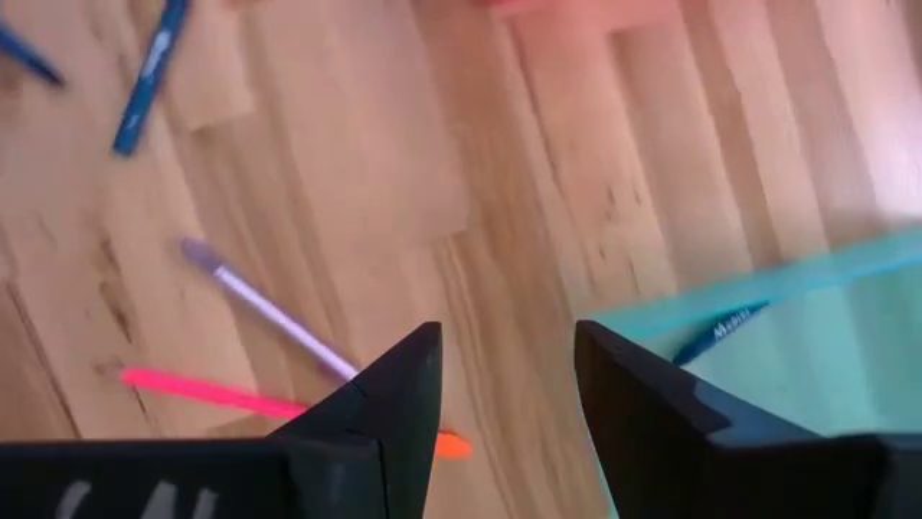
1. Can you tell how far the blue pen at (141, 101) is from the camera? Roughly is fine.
Relative to the camera, the blue pen at (141, 101) sits at a depth of 22 cm.
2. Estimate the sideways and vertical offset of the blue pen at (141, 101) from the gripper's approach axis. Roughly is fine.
Aligning the claw with the blue pen at (141, 101) in the gripper's own frame takes 17 cm to the left and 5 cm up.
